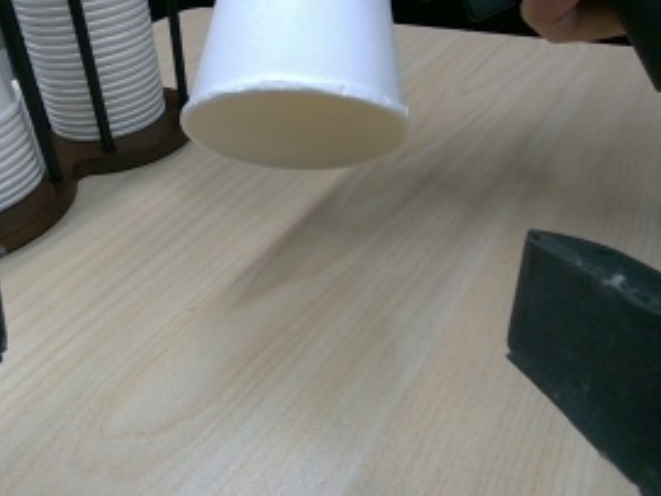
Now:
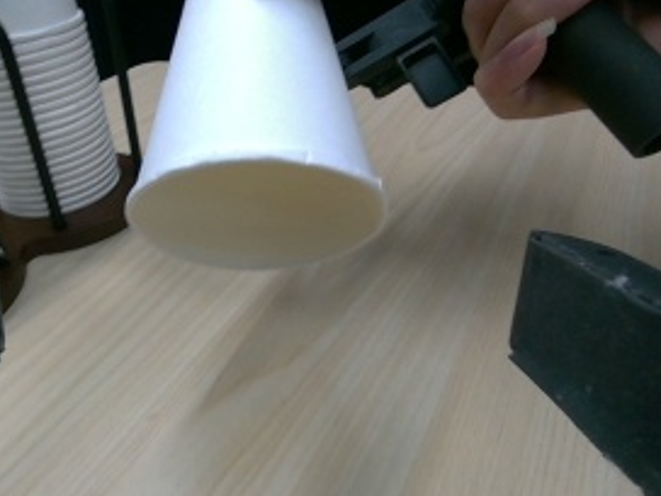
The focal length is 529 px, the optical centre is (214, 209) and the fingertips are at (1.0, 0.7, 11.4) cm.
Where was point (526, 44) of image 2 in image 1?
out of view
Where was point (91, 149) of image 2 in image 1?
[140, 77]
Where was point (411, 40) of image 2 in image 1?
out of view
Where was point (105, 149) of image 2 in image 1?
[153, 79]
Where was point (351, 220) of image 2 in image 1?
[379, 146]
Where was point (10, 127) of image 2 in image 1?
[67, 53]
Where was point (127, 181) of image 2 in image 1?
[172, 111]
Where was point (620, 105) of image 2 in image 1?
[658, 40]
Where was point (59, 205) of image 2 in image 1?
[109, 129]
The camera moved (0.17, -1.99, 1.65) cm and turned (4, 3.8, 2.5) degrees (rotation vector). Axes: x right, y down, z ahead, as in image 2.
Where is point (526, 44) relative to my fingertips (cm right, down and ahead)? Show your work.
Match in image 1: out of view, so can't triangulate
Estimated depth ≈ 17.7 cm
Right of the camera = (x - centre x) * depth / focal length = (526 - 214) * 17.7 / 529 = 10.4 cm
Down from the camera = (y - centre y) * depth / focal length = (44 - 209) * 17.7 / 529 = -5.5 cm
Offset = (right, down, depth) - fingertips = (10.4, -5.5, 17.7) - (1.0, 0.7, 11.4) = (9.4, -6.2, 6.3) cm
Between the fingers? no
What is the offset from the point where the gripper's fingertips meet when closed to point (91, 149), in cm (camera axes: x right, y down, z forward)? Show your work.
Match in image 1: (140, 77)
Lens distortion: small
Corrected for the turn = (140, 77) rotated by (-4, -3.8, -2.5) degrees = (100, 118)
Disparity in y = 118 - 149 = -31 px
Pixels from centre = 118 - 209 = -91 px
Depth = (focal length * move down - pixels from centre * move ahead) / disparity = (529 * (-1.99) - (-91) * 1.65) / (-31) = (-1052.71 - (-150.15)) / (-31) = -902.56 / (-31) = 29.1 cm
Right of the camera = (x - centre x) * depth / focal length = (91 - 214) * 29.1 / 529 = -6.8 cm
Down from the camera = (y - centre y) * depth / focal length = (149 - 209) * 29.1 / 529 = -3.3 cm
Offset = (right, down, depth) - fingertips = (-6.8, -3.3, 29.1) - (1.0, 0.7, 11.4) = (-7.8, -4.0, 17.7) cm
Between the fingers? no
